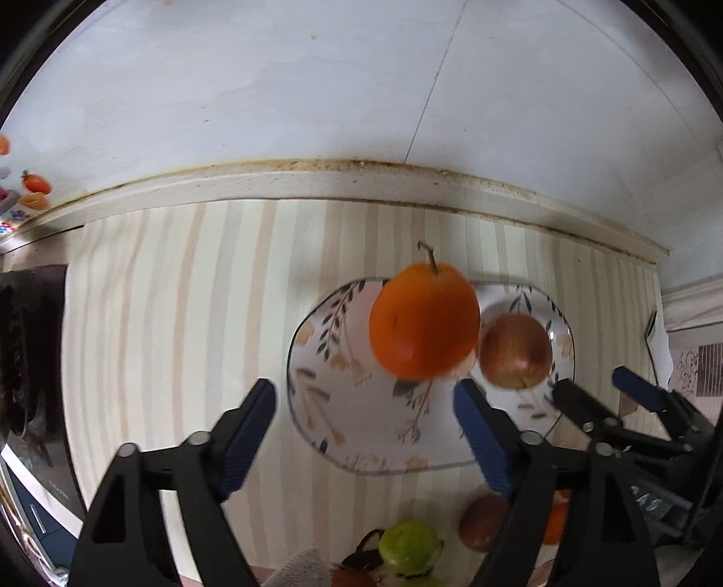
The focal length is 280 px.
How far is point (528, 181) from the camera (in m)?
0.217
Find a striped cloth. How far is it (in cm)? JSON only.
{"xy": [180, 316], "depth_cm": 22.6}
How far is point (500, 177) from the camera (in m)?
0.221
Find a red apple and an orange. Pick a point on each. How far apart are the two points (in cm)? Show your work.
Red apple: at (515, 351), depth: about 17.8 cm
Orange: at (424, 322), depth: about 16.0 cm
Difference in the image plane: about 7.9 cm
Depth difference = 17.8 - 16.0 = 1.8 cm
Total distance = sqrt(difference in the image plane^2 + depth difference^2) = sqrt(7.9^2 + 1.8^2) = 8.1 cm
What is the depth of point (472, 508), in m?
0.208
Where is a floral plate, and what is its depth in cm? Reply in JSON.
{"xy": [343, 420], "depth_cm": 21.5}
